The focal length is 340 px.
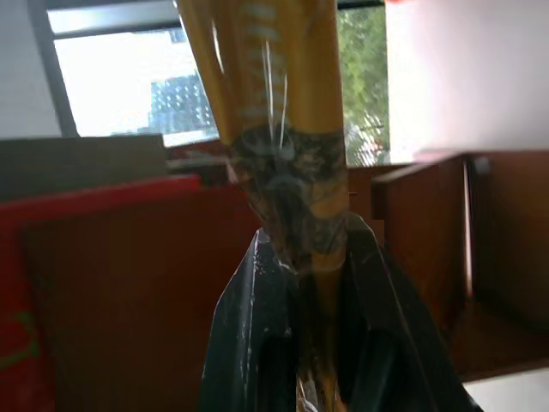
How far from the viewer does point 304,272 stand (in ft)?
0.21

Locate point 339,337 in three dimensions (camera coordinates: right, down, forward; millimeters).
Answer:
(13, 26, 68)

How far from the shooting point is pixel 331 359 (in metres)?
0.07

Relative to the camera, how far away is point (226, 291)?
0.07 m

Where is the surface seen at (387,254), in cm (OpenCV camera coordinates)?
(2.3, 1.0, 6.9)

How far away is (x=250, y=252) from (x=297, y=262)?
11mm

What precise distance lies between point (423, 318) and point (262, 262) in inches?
1.22

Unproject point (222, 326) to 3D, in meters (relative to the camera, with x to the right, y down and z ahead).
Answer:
(-0.009, 0.021, 0.060)

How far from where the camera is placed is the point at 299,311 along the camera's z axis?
6.7 cm

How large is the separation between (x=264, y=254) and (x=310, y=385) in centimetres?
3.2

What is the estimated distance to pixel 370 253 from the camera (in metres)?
0.07

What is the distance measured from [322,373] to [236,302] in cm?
2.7

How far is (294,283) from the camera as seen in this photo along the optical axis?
65 millimetres

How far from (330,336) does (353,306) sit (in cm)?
1.1

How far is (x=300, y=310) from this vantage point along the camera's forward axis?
6.7 cm

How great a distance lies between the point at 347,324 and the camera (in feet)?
0.21

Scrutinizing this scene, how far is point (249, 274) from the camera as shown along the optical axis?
6.6cm
